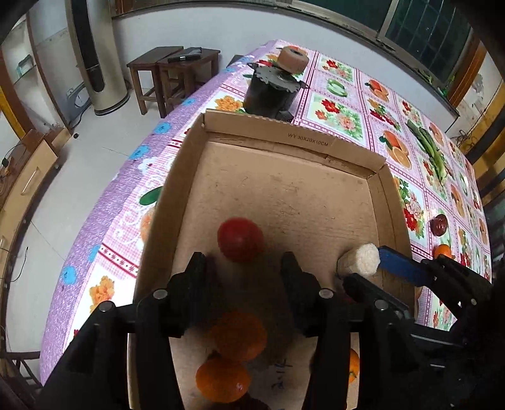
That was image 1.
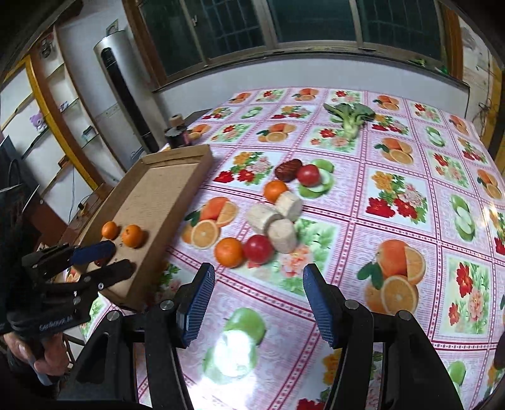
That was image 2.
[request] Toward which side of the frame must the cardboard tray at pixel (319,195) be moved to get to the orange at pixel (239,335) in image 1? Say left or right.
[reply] left
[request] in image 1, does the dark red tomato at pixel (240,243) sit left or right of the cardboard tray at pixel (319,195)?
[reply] left
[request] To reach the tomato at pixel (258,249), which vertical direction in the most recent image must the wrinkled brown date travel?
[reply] down
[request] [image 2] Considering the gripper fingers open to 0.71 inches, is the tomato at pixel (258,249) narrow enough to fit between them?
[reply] Nope.
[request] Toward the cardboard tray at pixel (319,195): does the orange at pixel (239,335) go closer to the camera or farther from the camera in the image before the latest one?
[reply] farther
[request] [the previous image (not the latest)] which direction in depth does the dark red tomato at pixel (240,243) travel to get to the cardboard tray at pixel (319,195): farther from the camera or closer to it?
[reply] farther
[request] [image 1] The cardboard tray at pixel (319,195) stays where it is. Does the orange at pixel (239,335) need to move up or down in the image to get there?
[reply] up
